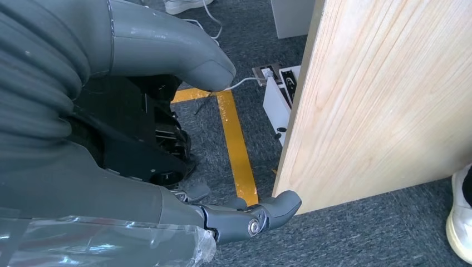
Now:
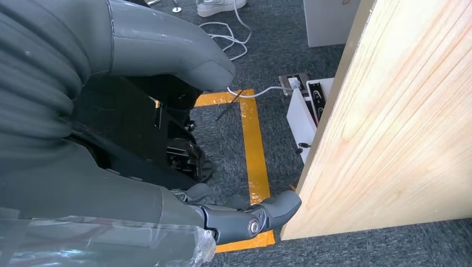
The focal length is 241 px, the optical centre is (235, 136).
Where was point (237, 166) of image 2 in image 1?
[219, 156]
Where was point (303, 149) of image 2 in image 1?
[281, 134]
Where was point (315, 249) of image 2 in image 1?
[300, 226]
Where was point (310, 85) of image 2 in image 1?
[283, 73]
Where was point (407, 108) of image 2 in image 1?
[368, 73]
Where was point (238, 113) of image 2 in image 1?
[216, 106]
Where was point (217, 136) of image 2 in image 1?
[198, 130]
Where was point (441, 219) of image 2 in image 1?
[408, 185]
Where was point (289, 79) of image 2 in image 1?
[262, 70]
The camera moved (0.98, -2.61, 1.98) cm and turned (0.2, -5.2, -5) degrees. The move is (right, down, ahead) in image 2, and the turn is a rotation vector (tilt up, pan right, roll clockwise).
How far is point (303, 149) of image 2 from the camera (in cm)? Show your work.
In image 1: (281, 134)
Lens distortion: small
Corrected for the turn = (281, 134) rotated by (-0.2, 5.2, 5) degrees = (304, 140)
Parallax in y = 140 - 149 = -9 px, too small to triangulate
Depth ≈ 71.1 cm
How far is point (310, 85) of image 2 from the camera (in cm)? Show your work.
In image 1: (283, 73)
Lens distortion: small
Corrected for the turn = (283, 73) rotated by (-0.2, 5.2, 5) degrees = (312, 78)
Parallax in y = 78 - 85 = -7 px, too small to triangulate
Depth ≈ 72.8 cm
